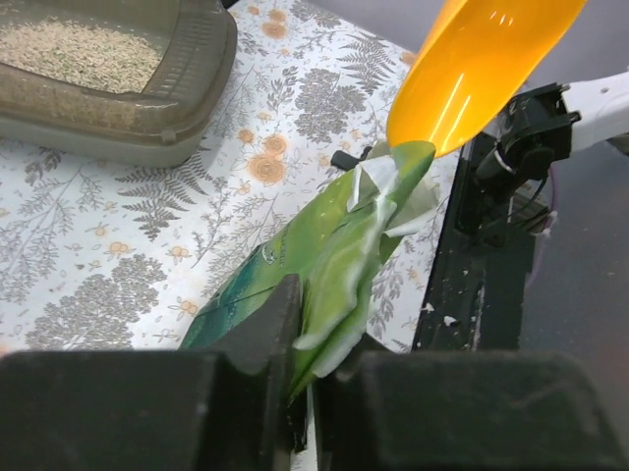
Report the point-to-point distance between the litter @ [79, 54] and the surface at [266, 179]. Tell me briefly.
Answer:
The distance is about 27.5 centimeters.
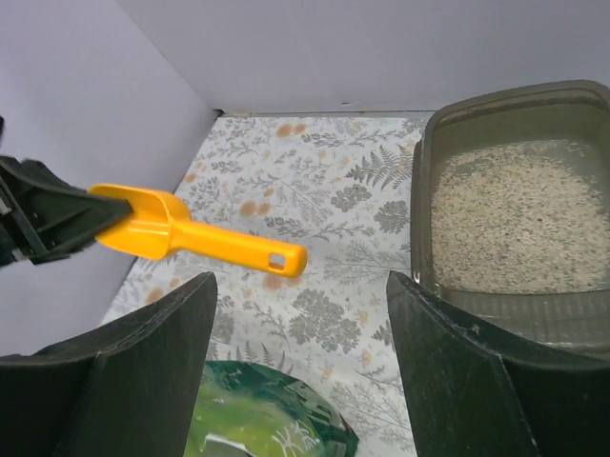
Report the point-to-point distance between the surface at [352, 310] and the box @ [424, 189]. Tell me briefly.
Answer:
The distance is about 20.9 centimeters.
